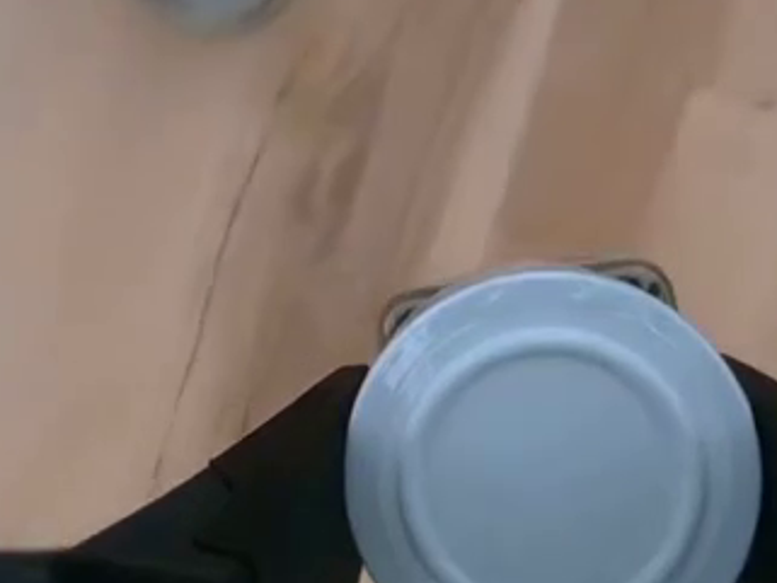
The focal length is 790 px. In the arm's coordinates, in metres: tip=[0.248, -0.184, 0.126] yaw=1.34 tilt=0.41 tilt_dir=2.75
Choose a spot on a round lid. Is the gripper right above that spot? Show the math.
Round lid: pixel (400, 475)
Spot straight below the gripper: (524, 399)
Offset right in the picture ≈ -0.017 m
Offset up in the picture ≈ -0.005 m
Picture right, in the arm's axes = (cos(yaw), sin(yaw)) = (cos(1.34), sin(1.34)) = (0.229, 0.973)
Picture up, in the arm's axes = (-sin(yaw), cos(yaw)) = (-0.973, 0.229)
Move = offset right × picture right + offset up × picture up = -0.017 × (0.229, 0.973) + (-0.005) × (-0.973, 0.229) = (0.001, -0.018) m
New position = tip + move = (0.248, -0.184) + (0.001, -0.018) = (0.249, -0.202) m
Distance to move = √(0.001² + (-0.018)²) = 0.018 m
Lined up (within 0.02 m)? 0.018 < 0.02, so yes
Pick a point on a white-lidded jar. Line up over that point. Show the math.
White-lidded jar: pixel (550, 472)
Spot straight below the gripper: (524, 399)
Offset right in the picture ≈ -0.002 m
Offset up in the picture ≈ -0.005 m
Picture right, in the arm's axes = (cos(yaw), sin(yaw)) = (cos(1.34), sin(1.34)) = (0.229, 0.973)
Picture up, in the arm's axes = (-sin(yaw), cos(yaw)) = (-0.973, 0.229)
Move = offset right × picture right + offset up × picture up = -0.002 × (0.229, 0.973) + (-0.005) × (-0.973, 0.229) = (0.004, -0.003) m
New position = tip + move = (0.248, -0.184) + (0.004, -0.003) = (0.252, -0.187) m
Distance to move = √(0.004² + (-0.003)²) = 0.005 m
Lined up already (within 0.02 m)? 0.005 < 0.02, so yes
